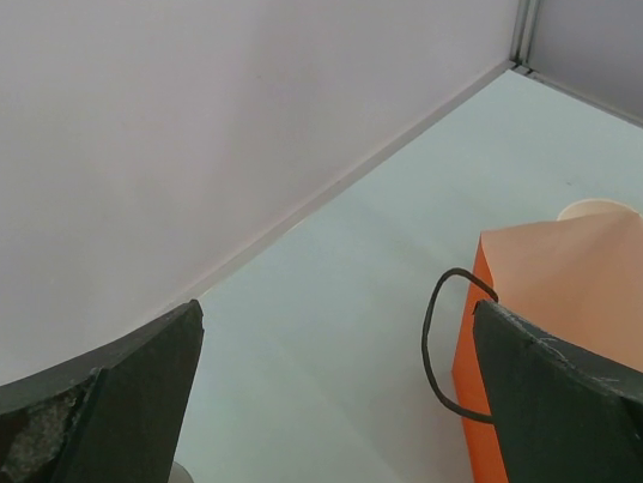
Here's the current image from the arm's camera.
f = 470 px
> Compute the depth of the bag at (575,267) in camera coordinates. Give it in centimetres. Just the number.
31.5
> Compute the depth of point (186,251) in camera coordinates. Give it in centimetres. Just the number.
63.2
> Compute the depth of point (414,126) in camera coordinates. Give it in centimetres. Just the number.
80.6
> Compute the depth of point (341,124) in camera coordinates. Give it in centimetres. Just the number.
69.0
